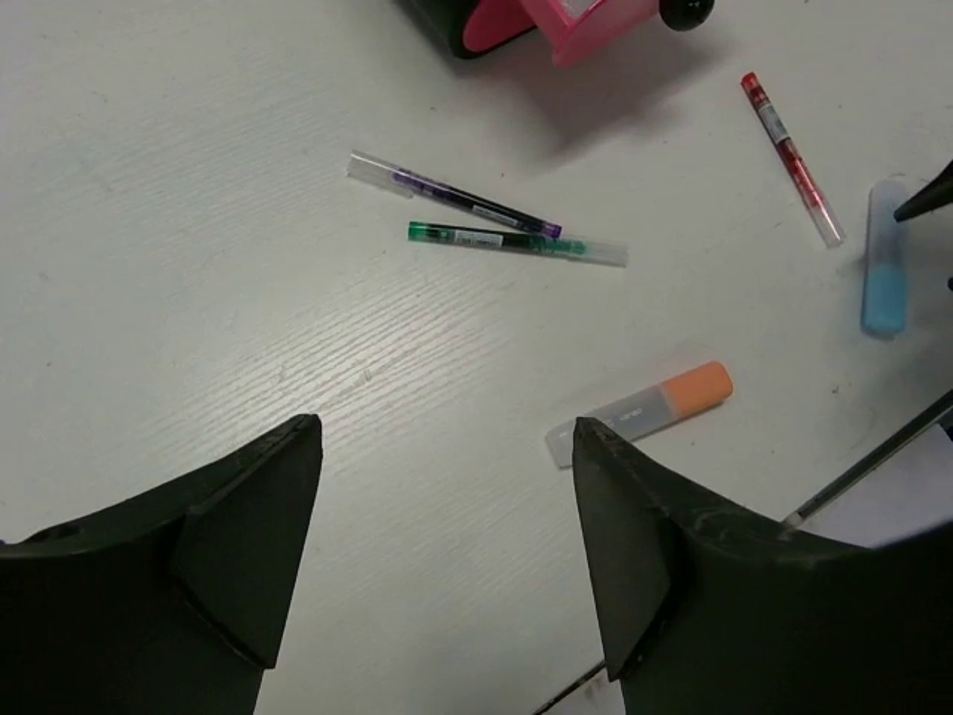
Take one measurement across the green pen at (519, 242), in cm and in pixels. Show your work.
Real size ≈ 14.3 cm
Endpoints: (408, 228), (627, 256)
Size in pixels = sqrt((627 - 408)^2 + (256 - 228)^2) = 221 px
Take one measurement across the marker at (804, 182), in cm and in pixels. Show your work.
Real size ≈ 14.3 cm
Endpoints: (747, 74), (838, 245)
Size in pixels = sqrt((838 - 747)^2 + (245 - 74)^2) = 194 px
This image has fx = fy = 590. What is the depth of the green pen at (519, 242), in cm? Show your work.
Distance = focal length * real size / size in pixels = 590 * 14.3 / 221 = 38.2 cm
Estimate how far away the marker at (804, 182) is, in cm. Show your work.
Distance = focal length * real size / size in pixels = 590 * 14.3 / 194 = 43.5 cm
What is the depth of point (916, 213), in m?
0.343
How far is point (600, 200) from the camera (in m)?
0.390
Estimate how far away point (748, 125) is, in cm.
42.3
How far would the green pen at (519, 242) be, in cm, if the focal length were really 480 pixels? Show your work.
Distance = focal length * real size / size in pixels = 480 * 14.3 / 221 = 31.1 cm
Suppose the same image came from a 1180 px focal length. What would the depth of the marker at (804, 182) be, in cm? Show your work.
Distance = focal length * real size / size in pixels = 1180 * 14.3 / 194 = 87.0 cm
